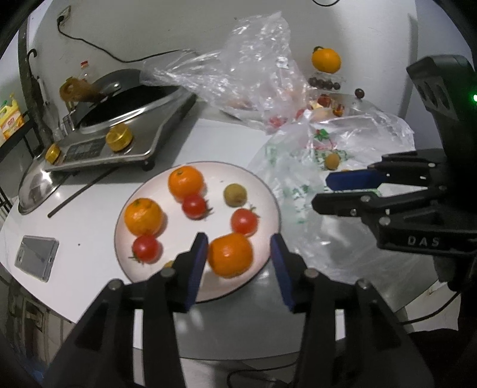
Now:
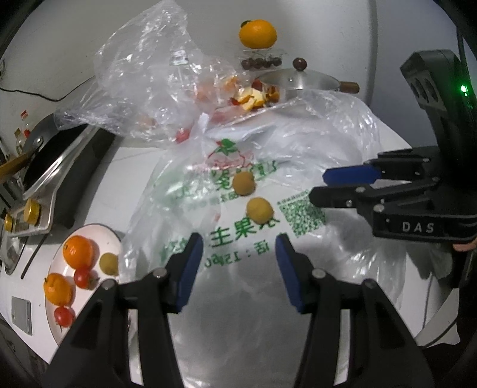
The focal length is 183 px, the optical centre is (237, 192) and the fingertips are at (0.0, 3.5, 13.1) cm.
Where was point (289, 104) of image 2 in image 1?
[363, 118]
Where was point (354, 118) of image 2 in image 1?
[399, 131]
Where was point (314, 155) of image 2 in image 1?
[372, 154]
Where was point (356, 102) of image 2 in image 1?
[400, 120]
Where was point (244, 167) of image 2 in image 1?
[332, 151]
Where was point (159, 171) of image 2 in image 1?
[275, 140]
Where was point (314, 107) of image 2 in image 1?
[376, 121]
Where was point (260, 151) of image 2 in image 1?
[342, 143]
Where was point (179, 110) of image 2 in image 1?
[277, 101]
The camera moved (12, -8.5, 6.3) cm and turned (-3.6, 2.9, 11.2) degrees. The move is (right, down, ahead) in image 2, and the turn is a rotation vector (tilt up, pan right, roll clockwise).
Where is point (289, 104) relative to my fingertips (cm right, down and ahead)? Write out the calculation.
In image 1: (363, 118)
Lens distortion: too large to triangulate
Estimated depth ≈ 18.0 cm
Right of the camera ≈ 5.7 cm
Down from the camera ≈ -9.8 cm
From the fingertips = (right, down, depth) - fingertips = (5.7, -9.8, 18.0) - (0.0, 3.5, 13.1) = (5.7, -13.3, 4.9) cm
Would the fingertips close on that exact spot? no
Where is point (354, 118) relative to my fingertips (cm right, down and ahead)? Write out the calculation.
In image 1: (399, 131)
Lens distortion: too large to triangulate
Estimated depth ≈ 16.5 cm
Right of the camera ≈ 13.5 cm
Down from the camera ≈ -8.5 cm
From the fingertips = (right, down, depth) - fingertips = (13.5, -8.5, 16.5) - (0.0, 3.5, 13.1) = (13.5, -12.0, 3.4) cm
Would the fingertips close on that exact spot? no
